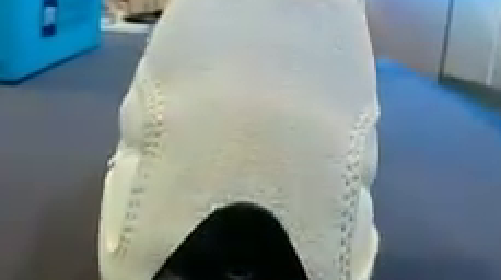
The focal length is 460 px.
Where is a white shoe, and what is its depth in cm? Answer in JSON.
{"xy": [250, 106], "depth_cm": 8.2}
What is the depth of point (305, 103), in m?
0.08
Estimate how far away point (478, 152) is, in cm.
42.1
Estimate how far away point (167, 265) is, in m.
0.08
